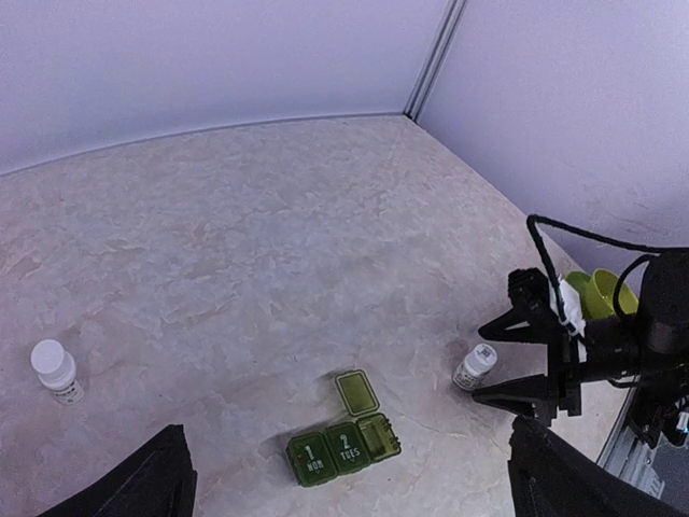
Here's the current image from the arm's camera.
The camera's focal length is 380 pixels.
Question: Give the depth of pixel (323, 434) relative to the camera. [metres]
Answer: The depth is 0.273 metres.

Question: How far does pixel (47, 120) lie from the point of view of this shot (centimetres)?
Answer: Its depth is about 39.6 centimetres.

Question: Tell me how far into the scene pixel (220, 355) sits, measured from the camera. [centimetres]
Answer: Depth: 31.9 centimetres.

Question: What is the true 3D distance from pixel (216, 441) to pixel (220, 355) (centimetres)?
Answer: Straight line: 7.9 centimetres.

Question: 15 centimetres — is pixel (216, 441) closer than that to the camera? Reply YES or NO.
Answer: NO

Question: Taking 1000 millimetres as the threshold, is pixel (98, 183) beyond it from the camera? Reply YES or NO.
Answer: NO

